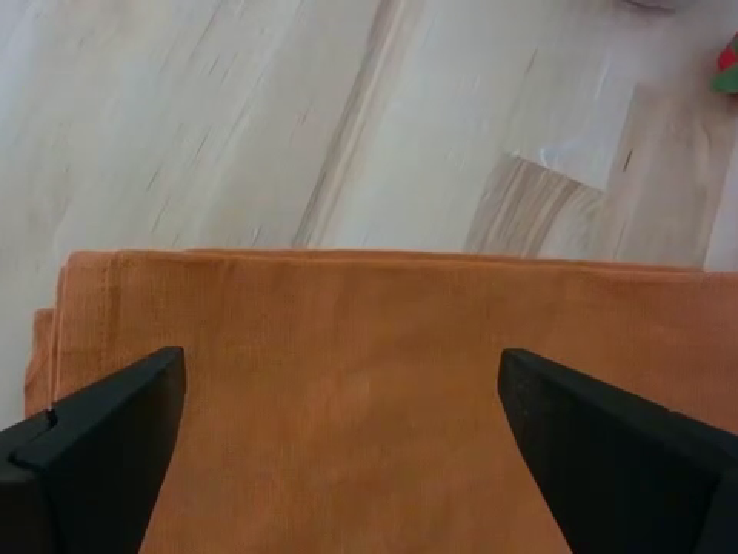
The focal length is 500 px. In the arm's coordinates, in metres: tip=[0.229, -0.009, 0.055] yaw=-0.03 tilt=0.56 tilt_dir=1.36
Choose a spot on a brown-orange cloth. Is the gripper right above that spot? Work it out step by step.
Brown-orange cloth: pixel (388, 354)
Spot straight below the gripper: (314, 372)
Offset right in the picture ≈ 0.024 m
Offset up in the picture ≈ 0.006 m
Picture right, in the arm's axes = (cos(yaw), sin(yaw)) = (cos(-0.03), sin(-0.03)) = (1.000, -0.030)
Picture up, in the arm's axes = (-sin(yaw), cos(yaw)) = (0.030, 1.000)
Move = offset right · picture right + offset up · picture up = 0.024 · (1.000, -0.030) + 0.006 · (0.030, 1.000) = (0.024, 0.005) m
Target = tip + move = (0.229, -0.009) + (0.024, 0.005) = (0.253, -0.004) m
Distance to move = √(0.024² + 0.005²) = 0.025 m
Lined up (within 0.02 m)? 0.025 ≥ 0.02, so no
